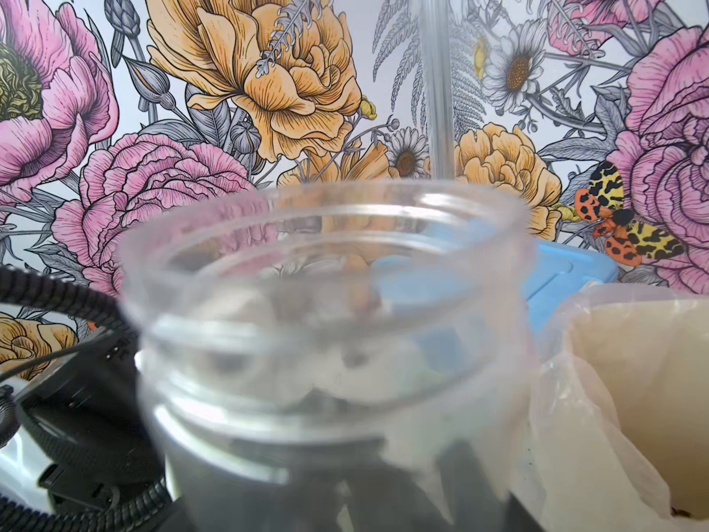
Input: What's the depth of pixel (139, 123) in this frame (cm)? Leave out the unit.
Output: 44.9
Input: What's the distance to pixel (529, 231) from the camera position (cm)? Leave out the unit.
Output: 59.8
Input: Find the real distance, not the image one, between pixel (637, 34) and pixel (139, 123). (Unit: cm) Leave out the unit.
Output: 67.5
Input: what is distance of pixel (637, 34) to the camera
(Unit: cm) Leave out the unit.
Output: 38.3
